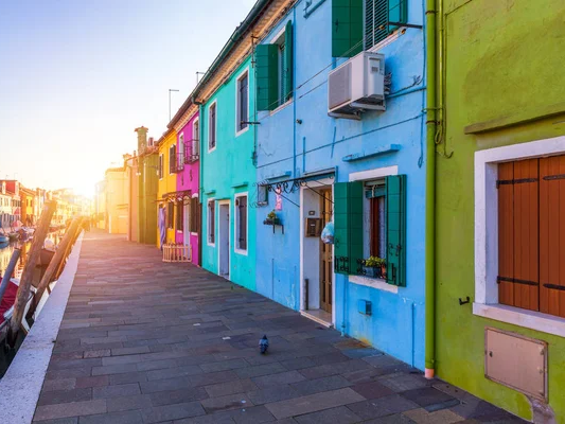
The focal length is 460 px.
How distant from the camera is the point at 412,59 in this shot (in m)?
5.29

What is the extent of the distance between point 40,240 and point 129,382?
366 cm

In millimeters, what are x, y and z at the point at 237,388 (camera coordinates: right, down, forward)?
(-465, 1836, 4750)

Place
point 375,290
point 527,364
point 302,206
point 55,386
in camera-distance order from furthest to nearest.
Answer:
1. point 302,206
2. point 375,290
3. point 55,386
4. point 527,364

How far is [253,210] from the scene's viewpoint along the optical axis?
10.7 meters

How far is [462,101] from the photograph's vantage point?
4.61 metres

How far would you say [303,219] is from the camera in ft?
26.4

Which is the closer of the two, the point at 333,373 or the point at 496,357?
the point at 496,357

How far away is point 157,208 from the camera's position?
28593 millimetres

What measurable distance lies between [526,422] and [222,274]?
10.4 m

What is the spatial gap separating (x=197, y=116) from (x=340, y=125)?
1050 centimetres

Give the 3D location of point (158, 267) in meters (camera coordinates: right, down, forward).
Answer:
(-4.29, 1.92, 15.70)

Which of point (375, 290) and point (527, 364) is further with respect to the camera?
point (375, 290)

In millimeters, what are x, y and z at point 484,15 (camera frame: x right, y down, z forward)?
(1893, -1841, 4347)

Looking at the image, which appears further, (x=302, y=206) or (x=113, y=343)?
(x=302, y=206)

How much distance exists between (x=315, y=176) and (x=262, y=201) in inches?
109

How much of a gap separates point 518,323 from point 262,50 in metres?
7.25

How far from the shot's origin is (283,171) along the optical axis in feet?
29.4

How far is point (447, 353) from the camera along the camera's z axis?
4.83m

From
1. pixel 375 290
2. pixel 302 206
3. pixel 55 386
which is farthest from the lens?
pixel 302 206

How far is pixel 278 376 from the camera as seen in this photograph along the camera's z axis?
5103 millimetres

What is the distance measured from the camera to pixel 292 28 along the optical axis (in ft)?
28.1

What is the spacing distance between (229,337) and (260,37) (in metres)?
6.60
